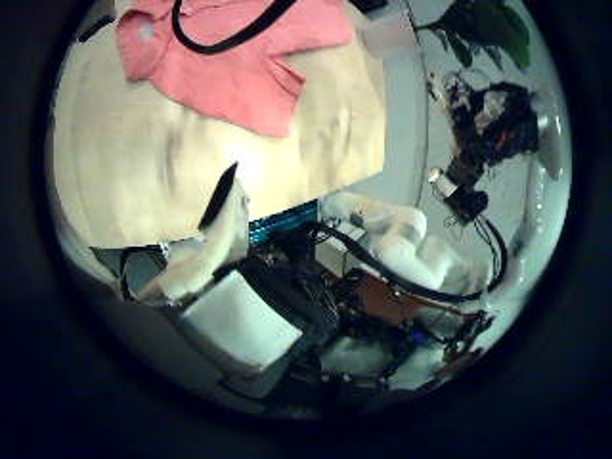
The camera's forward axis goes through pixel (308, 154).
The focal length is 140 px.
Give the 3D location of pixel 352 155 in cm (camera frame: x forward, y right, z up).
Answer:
(50.0, 15.8, -0.3)

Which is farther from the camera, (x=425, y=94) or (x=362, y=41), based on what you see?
(x=425, y=94)

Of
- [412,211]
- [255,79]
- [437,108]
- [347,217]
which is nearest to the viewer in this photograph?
[255,79]

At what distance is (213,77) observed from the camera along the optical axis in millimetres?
197

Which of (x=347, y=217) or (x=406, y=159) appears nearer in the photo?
(x=347, y=217)

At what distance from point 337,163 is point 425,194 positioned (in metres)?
0.92

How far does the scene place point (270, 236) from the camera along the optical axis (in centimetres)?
38.0

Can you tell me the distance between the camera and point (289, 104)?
0.31 meters

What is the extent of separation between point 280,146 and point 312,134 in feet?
0.32

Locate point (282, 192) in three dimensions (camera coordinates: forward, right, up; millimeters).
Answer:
(334, -62, -88)

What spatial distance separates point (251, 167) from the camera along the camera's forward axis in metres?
0.28

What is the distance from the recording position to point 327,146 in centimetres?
41.2

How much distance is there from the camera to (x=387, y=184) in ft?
3.61

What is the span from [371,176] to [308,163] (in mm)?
1016

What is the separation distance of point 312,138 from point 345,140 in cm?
14.0

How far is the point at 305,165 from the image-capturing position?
0.37 m

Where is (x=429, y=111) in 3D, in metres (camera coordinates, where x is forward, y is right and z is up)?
(0.784, 0.834, 0.297)

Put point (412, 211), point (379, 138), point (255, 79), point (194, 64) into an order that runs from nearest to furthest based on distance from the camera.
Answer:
point (194, 64) < point (255, 79) < point (412, 211) < point (379, 138)

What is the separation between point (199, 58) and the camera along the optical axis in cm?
17.5

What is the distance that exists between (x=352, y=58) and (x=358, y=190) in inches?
45.80

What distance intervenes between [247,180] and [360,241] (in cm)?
121.9

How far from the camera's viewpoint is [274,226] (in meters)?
0.39

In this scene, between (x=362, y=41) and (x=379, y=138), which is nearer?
(x=362, y=41)
